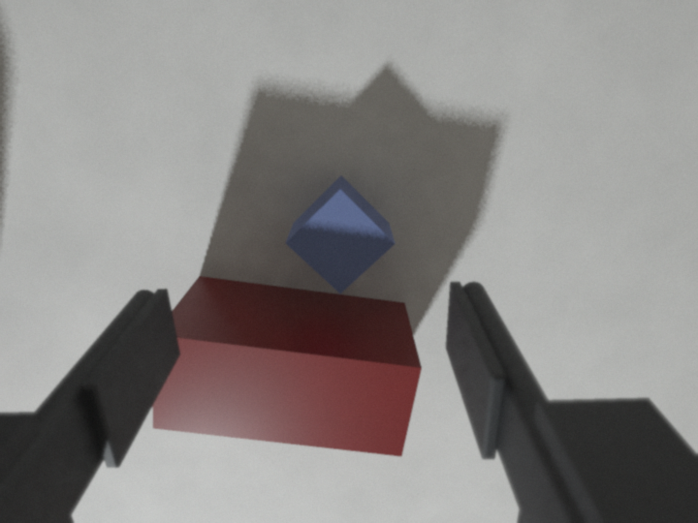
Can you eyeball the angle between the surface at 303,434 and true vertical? 90 degrees
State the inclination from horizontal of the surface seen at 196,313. 90 degrees
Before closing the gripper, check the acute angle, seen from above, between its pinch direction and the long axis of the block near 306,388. 10 degrees
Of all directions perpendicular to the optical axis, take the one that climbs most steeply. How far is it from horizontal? 20 degrees
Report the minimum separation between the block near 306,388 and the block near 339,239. 1.4 centimetres
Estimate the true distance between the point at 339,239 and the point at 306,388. 6.0 centimetres
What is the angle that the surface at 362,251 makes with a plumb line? 90 degrees
